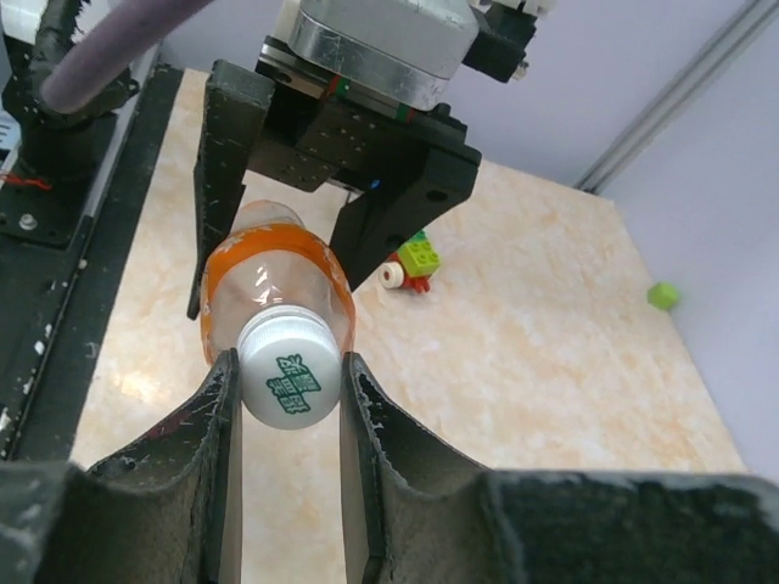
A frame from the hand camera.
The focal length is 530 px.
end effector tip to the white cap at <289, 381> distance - 0.011 m
